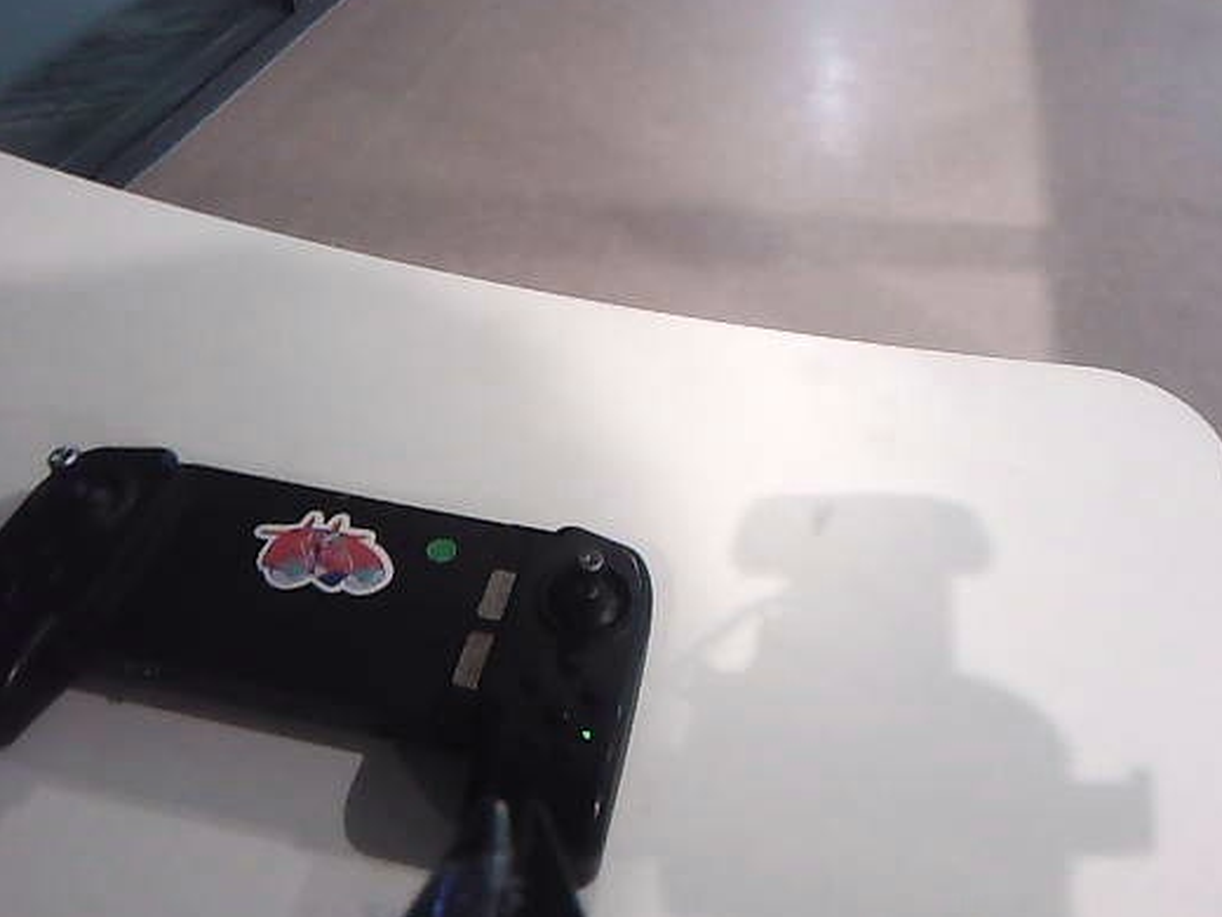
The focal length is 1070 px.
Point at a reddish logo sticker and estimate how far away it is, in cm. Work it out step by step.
Location: (330, 556)
Endpoints: (262, 546), (389, 558)
Apparent span = sqrt((389 - 262)^2 + (558 - 546)^2) = 128 px
True span ≈ 4.3 cm
Distance from the camera = focal length * true span / apparent span = 1070 * 4.3 / 128 = 35.9 cm
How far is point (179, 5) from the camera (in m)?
1.958
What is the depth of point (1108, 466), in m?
0.448
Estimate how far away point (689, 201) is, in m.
1.910
